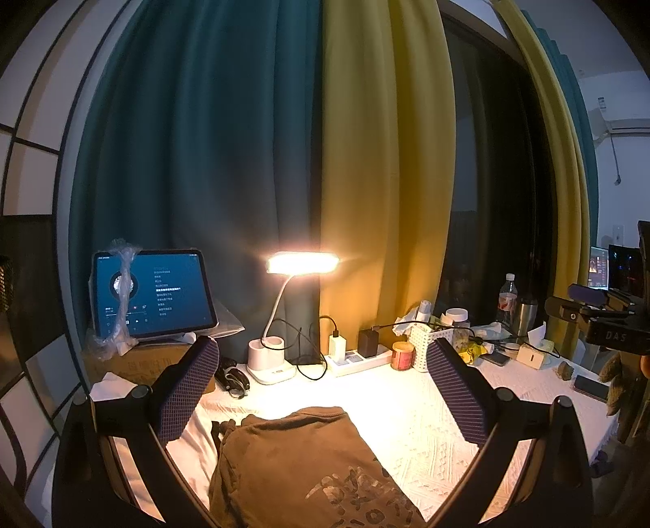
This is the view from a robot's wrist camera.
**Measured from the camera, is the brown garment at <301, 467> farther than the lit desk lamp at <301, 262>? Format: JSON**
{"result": false}

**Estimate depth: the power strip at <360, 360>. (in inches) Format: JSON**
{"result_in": 23.8}

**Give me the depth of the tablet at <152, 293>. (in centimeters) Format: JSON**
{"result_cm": 38.2}

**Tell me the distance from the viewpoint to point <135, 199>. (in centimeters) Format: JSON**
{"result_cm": 43.0}

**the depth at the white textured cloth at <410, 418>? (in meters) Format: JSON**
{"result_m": 0.401}

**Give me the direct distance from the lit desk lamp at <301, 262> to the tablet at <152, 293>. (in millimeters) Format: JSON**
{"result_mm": 288}

